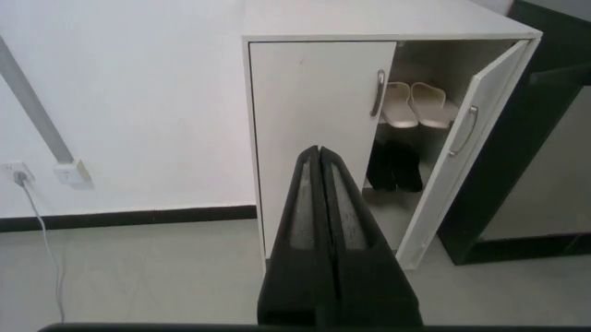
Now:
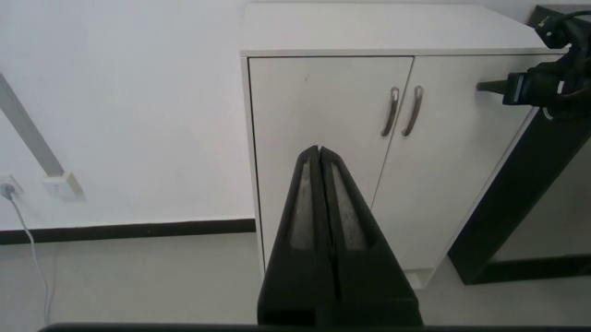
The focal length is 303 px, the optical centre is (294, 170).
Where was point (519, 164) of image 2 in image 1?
[501, 146]
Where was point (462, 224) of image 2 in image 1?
[449, 203]
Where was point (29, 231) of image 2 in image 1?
[41, 218]
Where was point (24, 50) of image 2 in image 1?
[40, 42]
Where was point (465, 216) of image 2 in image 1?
[452, 195]
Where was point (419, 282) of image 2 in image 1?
[411, 263]
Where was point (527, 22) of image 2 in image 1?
[507, 14]
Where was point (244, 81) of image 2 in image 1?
[246, 64]
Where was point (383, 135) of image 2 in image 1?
[372, 115]
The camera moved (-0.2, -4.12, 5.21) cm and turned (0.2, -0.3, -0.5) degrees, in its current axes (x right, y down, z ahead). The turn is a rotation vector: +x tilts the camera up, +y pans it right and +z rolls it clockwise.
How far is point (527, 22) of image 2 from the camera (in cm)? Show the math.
Match in image 1: (507, 14)
Lens distortion: small
Without the rotation = (507, 14) rotated by (-0.2, 0.3, 0.5) degrees = (510, 17)
Shift in x = 510 − 527 = -17 px
Pixels from centre = 510 − 294 = 216 px
Depth = (focal length × move right − pixels from centre × move ahead) ÷ shift = (303 × (-0.2) − 216 × 5.21) ÷ (-17) = (-60.6 − 1125.36) ÷ (-17) = -1185.96 ÷ (-17) = 69.8 cm
